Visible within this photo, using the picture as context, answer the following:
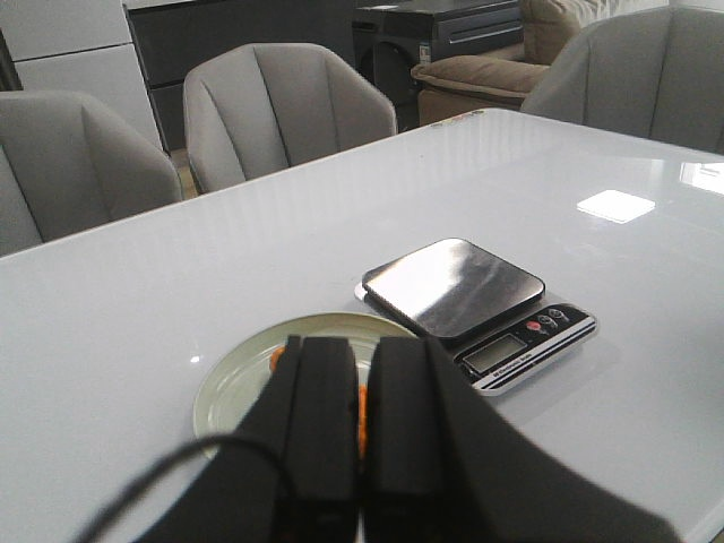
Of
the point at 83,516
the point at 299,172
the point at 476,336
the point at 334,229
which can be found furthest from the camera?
the point at 299,172

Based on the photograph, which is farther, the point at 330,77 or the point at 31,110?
the point at 330,77

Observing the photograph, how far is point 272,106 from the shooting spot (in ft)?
4.156

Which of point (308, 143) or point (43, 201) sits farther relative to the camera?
point (308, 143)

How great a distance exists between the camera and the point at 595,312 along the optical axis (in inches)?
21.28

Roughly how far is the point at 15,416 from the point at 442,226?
0.508 meters

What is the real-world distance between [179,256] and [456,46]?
1649mm

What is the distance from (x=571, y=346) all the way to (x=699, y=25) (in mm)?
883

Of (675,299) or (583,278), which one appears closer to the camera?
(675,299)

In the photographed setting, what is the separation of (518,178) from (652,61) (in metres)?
0.508

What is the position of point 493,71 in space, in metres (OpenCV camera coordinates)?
(0.415, -0.554, 1.770)

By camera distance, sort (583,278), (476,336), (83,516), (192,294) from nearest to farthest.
1. (83,516)
2. (476,336)
3. (583,278)
4. (192,294)

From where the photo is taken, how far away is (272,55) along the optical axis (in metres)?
1.263

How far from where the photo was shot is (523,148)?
3.116 feet

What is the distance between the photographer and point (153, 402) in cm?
49.3

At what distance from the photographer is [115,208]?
1.079m

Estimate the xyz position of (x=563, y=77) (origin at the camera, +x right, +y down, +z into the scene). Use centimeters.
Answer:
(40.4, -34.0, 112.3)

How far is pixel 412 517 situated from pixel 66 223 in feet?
3.781

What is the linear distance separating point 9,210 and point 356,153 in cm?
64.1

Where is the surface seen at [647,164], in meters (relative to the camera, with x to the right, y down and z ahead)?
(0.427, -0.123, 0.840)

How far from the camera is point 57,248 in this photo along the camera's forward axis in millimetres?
794

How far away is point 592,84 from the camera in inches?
44.72

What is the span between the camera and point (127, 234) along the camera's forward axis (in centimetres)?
81.2
